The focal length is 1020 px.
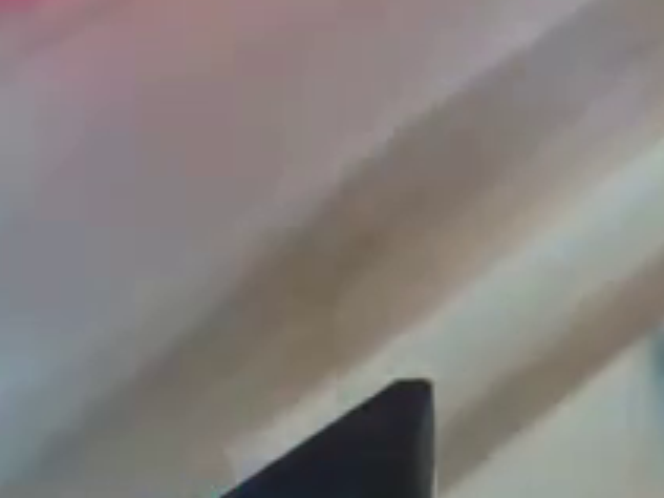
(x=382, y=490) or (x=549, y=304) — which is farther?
(x=549, y=304)

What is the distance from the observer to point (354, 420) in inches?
3.71

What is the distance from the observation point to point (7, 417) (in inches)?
10.54

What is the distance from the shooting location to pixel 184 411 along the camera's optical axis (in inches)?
10.70

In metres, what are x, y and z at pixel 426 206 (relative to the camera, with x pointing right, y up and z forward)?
(0.026, 0.011, 0.277)

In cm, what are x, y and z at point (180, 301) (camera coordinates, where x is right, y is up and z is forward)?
(-3.6, -1.3, 27.1)

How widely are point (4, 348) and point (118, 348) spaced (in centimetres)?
2.6

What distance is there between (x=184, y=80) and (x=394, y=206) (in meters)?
0.062

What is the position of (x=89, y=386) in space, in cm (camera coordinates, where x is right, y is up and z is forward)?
(-5.8, -3.4, 26.9)

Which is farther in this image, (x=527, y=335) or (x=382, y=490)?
(x=527, y=335)

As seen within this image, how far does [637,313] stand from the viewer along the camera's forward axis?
0.285 metres

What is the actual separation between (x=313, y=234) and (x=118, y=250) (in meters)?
0.048

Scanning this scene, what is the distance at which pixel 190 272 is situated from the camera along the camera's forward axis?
271 mm

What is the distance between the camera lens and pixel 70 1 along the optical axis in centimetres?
26.6

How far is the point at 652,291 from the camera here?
285 millimetres

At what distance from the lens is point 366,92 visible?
275mm

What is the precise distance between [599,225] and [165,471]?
5.24 inches

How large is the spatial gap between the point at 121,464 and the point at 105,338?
3.2 cm

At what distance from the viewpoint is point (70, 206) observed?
26.8 centimetres

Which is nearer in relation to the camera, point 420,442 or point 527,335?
point 420,442
